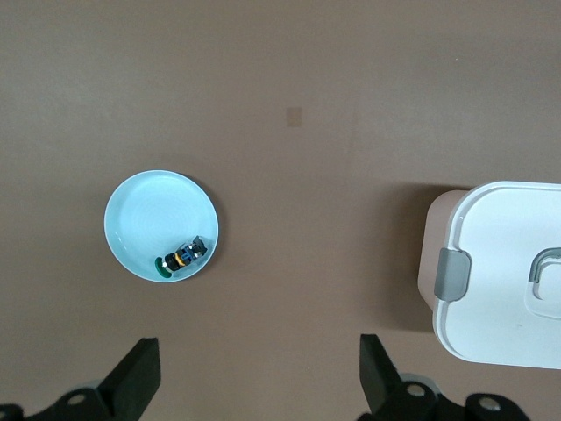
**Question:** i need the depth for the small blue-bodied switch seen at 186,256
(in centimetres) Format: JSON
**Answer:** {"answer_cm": 53.1}

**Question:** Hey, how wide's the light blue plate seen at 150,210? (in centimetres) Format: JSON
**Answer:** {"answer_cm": 18.5}

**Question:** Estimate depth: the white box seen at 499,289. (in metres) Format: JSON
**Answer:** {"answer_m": 0.419}

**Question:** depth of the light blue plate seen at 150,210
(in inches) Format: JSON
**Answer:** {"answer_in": 21.8}

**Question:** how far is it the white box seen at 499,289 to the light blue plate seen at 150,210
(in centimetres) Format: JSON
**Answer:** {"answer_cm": 51.4}

